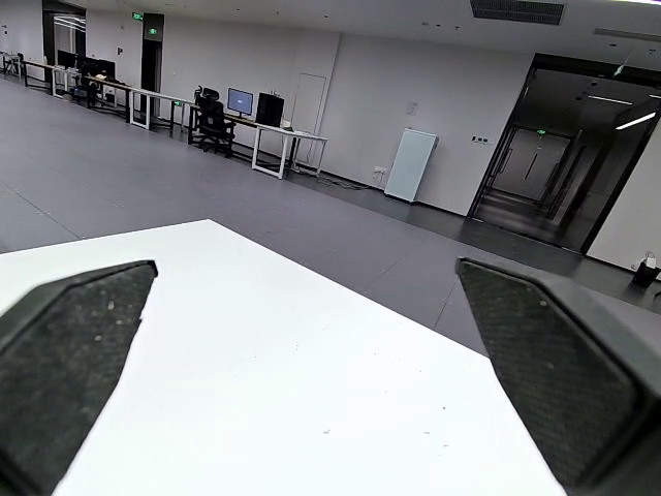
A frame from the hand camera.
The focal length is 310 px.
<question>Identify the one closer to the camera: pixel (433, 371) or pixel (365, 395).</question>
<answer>Pixel (365, 395)</answer>
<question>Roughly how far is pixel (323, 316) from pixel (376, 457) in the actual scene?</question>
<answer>19.1 centimeters</answer>
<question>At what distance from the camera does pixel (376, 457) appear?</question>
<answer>25.8 centimeters</answer>
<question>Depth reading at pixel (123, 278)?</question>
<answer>8.2 centimeters</answer>
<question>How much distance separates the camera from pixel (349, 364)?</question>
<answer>35.1 centimeters</answer>
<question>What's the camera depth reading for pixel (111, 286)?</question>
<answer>7.8 centimeters</answer>
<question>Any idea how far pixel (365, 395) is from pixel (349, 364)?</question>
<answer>4.2 centimeters</answer>
